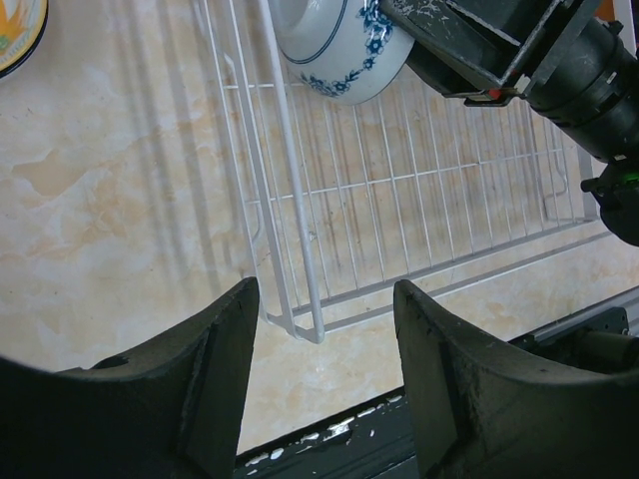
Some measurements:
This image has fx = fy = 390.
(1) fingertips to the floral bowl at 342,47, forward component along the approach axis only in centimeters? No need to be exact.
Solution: Approx. 15 centimeters.
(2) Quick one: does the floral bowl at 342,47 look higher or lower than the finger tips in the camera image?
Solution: Higher.
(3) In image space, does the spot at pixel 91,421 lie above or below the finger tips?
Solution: Below.
